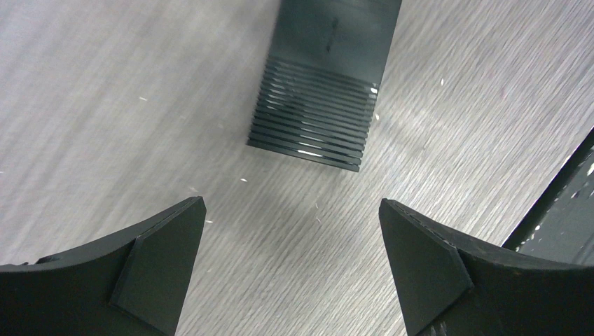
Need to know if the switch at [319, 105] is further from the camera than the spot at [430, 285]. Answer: yep
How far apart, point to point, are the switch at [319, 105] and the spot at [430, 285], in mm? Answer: 105 millimeters
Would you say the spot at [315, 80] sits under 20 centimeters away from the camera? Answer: yep
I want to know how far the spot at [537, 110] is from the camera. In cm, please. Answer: 20.6 centimeters
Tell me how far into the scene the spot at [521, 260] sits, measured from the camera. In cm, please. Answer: 7.4 centimeters
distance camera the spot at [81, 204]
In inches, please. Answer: 7.3 inches
